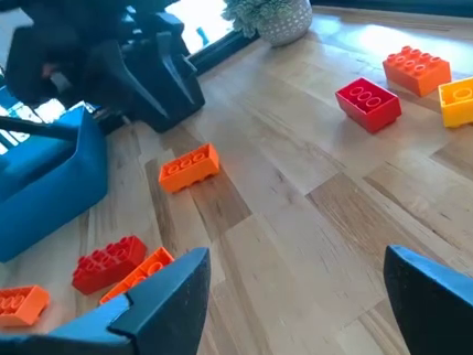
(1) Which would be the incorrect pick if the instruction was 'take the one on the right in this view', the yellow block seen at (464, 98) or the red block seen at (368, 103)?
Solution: the red block
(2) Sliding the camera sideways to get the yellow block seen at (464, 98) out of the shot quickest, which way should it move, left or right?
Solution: left
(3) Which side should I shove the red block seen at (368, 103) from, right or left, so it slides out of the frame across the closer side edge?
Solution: left
